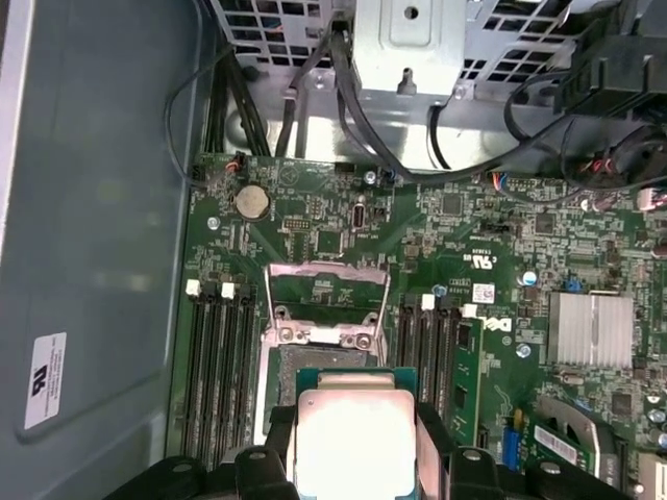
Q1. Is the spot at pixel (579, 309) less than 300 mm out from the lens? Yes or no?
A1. Yes

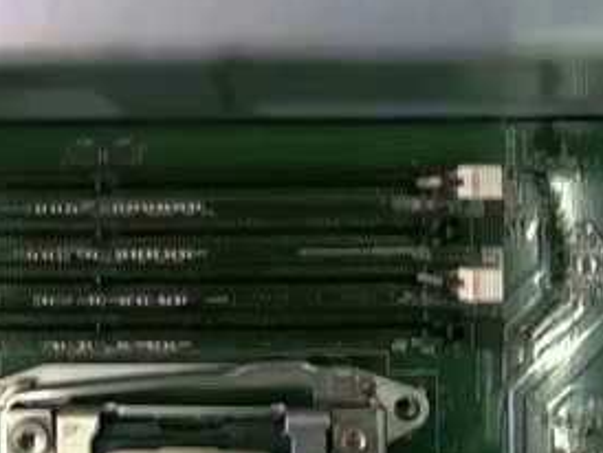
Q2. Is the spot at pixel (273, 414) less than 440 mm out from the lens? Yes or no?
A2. Yes

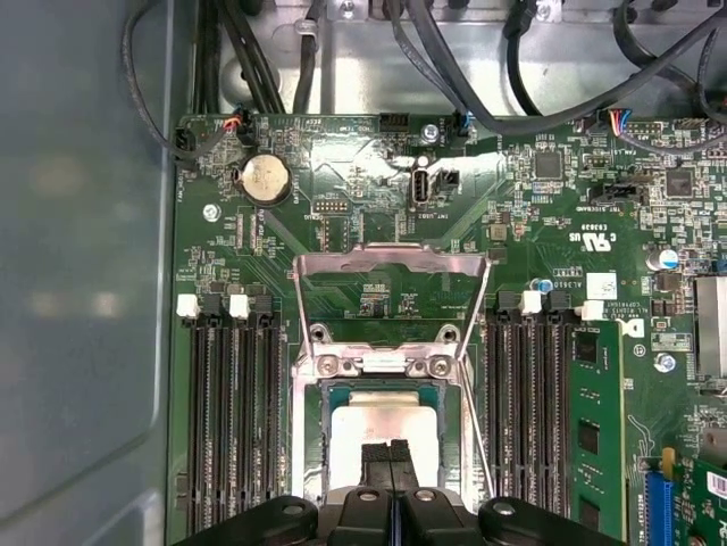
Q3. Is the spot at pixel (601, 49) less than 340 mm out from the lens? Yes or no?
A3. Yes

